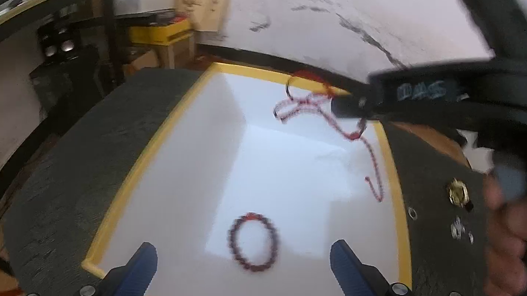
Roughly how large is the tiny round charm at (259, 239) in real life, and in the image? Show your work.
Real size: about 5.8 cm
Endpoints: (232, 253), (276, 231)
Size in the image = sqrt((276 - 232)^2 + (253 - 231)^2) = 49 px
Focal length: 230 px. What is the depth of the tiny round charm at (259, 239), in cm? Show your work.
Depth = focal length * real size / size in the image = 230 * 5.8 / 49 = 27.2 cm
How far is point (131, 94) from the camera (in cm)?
42.6
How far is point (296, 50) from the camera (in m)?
1.365
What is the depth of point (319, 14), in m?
1.115
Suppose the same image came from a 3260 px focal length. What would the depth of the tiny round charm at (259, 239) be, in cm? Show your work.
Depth = focal length * real size / size in the image = 3260 * 5.8 / 49 = 385.9 cm
